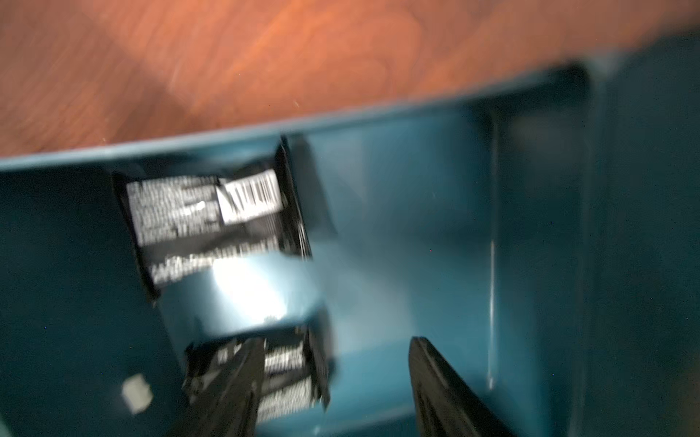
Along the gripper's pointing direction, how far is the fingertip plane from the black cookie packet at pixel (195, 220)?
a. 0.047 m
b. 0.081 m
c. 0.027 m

c.

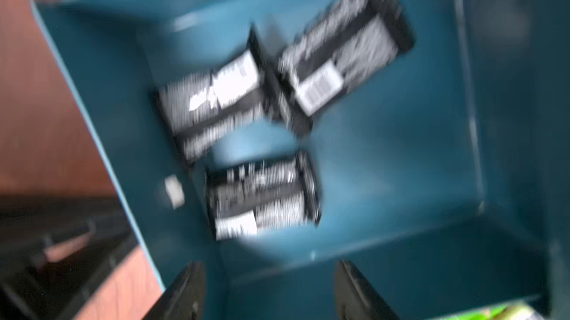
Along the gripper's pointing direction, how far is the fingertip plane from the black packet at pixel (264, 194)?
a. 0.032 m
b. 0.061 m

b.

